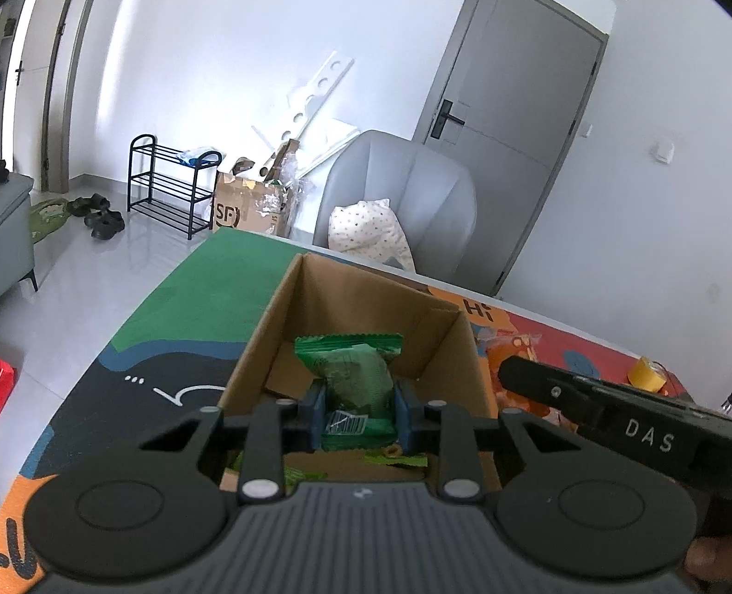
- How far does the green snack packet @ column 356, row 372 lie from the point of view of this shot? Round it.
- Somewhere near 5 inches.
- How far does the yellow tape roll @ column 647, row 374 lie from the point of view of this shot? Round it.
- Somewhere near 19 inches.
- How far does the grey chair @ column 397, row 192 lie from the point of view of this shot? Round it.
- Somewhere near 41 inches.
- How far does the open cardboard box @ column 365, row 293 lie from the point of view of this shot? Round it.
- Somewhere near 12 inches.
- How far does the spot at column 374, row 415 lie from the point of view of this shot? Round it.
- Somewhere near 5 inches.
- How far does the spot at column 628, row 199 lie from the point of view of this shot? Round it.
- Somewhere near 43 inches.
